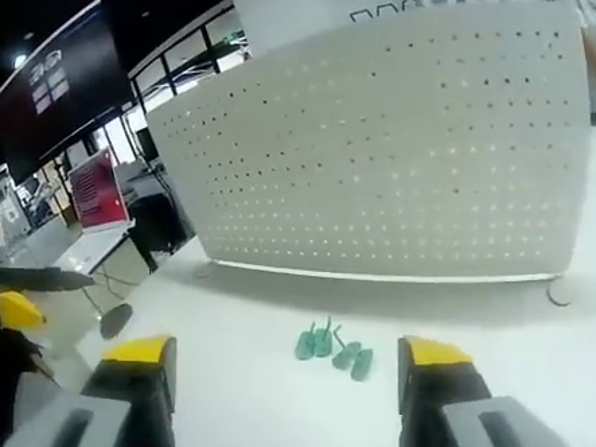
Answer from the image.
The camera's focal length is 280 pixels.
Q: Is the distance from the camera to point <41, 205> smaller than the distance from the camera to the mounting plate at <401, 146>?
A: No
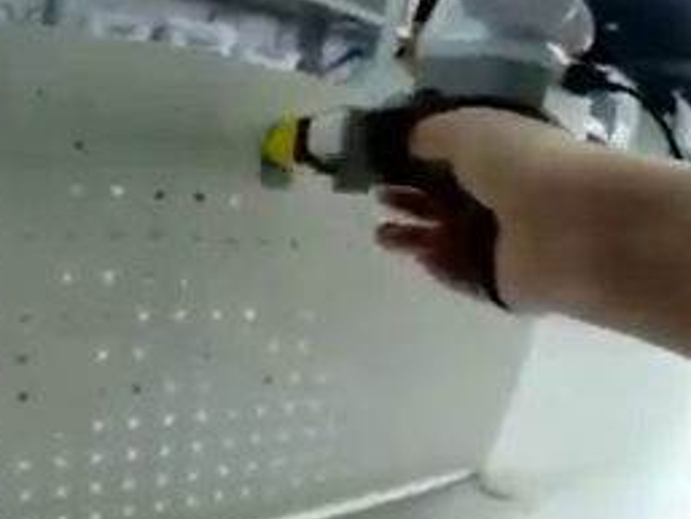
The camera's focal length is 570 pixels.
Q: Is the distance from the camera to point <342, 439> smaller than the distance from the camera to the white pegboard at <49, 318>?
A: No
